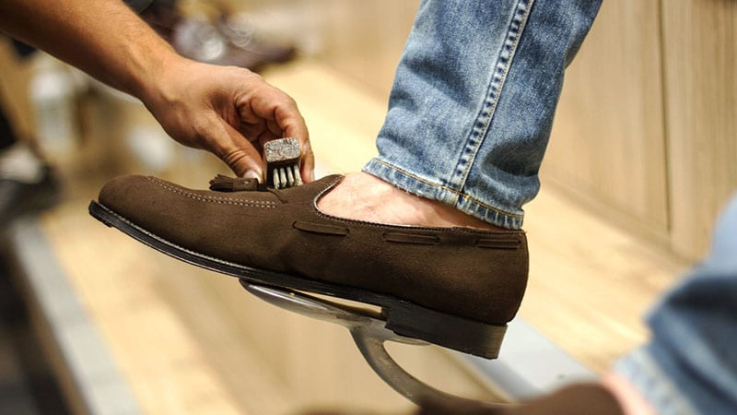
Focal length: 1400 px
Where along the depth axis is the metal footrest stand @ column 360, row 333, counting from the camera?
Roughly 994 mm.
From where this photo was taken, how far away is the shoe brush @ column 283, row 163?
Roughly 961 mm.
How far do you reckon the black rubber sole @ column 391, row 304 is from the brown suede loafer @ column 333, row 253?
Roughly 54 mm.
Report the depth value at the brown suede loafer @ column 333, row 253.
Roughly 935 mm.
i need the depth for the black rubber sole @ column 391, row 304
Roughly 947 mm.
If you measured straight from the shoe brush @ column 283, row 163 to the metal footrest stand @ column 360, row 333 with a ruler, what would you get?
Roughly 135 mm.
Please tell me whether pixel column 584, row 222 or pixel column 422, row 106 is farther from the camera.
Pixel column 584, row 222.
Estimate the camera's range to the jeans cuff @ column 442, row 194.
Roughly 905 mm.
